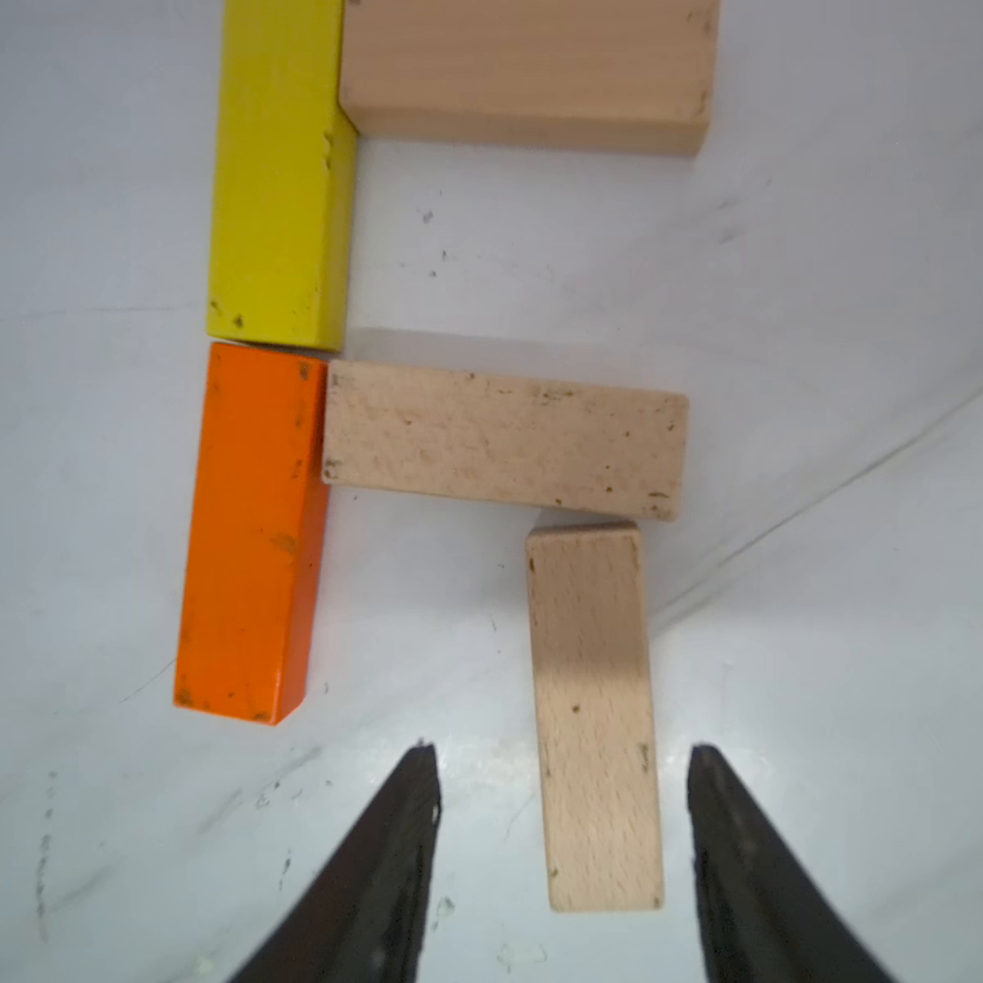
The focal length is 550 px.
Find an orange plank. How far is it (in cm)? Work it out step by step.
Pixel: (257, 530)
Edges: (237, 717), (277, 352)
Size in pixels = sqrt((277 - 237)^2 + (717 - 352)^2) = 367 px
Physical size ≈ 8.3 cm
Distance from the camera = focal length * physical size / size in pixels = 550 * 8.3 / 367 = 12.4 cm
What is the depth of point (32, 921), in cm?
15.4
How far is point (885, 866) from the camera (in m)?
0.142
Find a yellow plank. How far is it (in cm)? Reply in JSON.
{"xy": [284, 131], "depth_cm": 12.6}
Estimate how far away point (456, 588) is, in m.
0.144
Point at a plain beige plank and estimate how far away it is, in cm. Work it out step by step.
Pixel: (585, 564)
Edges: (581, 527), (607, 910)
Size in pixels = sqrt((607 - 581)^2 + (910 - 527)^2) = 384 px
Physical size ≈ 8.6 cm
Distance from the camera = focal length * physical size / size in pixels = 550 * 8.6 / 384 = 12.3 cm
